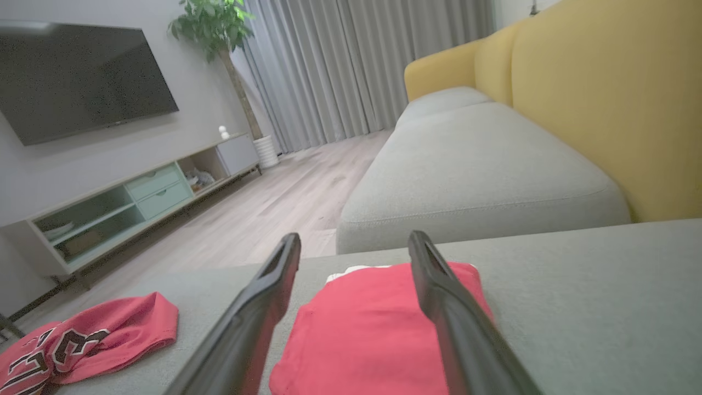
the garment near (362, 335) ↔ pixel (268, 75) distance: 415cm
pixel (301, 298) ↔ pixel (494, 114) distance: 103cm
pixel (564, 41) ↔ pixel (145, 136) distance: 285cm
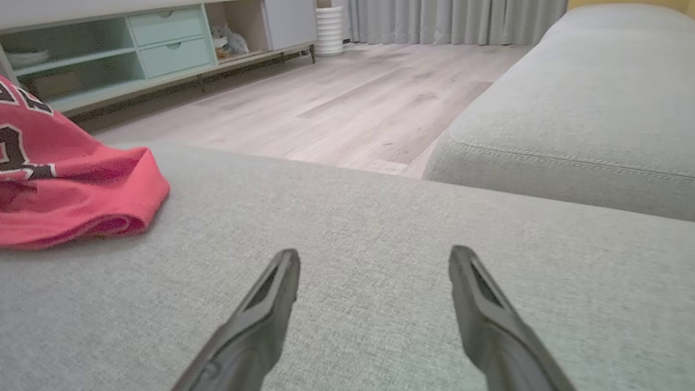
the low cabinet near (149, 42) ↔ pixel (594, 280) distance: 224cm
pixel (598, 187) ↔ pixel (36, 89) distance: 225cm
pixel (275, 14) ↔ pixel (199, 96) distance: 77cm
